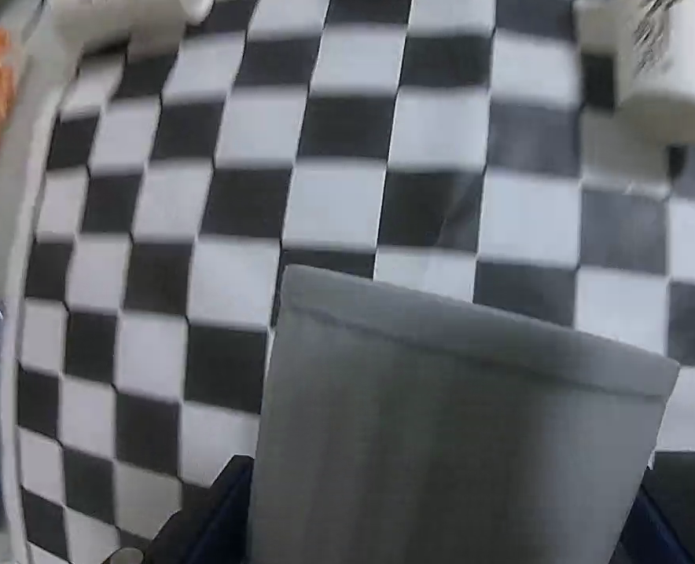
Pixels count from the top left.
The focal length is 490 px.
**Question:** Between the spot at pixel (535, 268) and the spot at pixel (543, 397), how far is it, in cm?
**Answer:** 15.3

**Question:** Of the spot at pixel (535, 268) and the spot at pixel (575, 368), which lies nearer to the camera?
**Answer:** spot at pixel (575, 368)

**Question:** Which has the larger distance to the camera, the spot at pixel (78, 162) or the spot at pixel (680, 236)?
**Answer:** spot at pixel (78, 162)

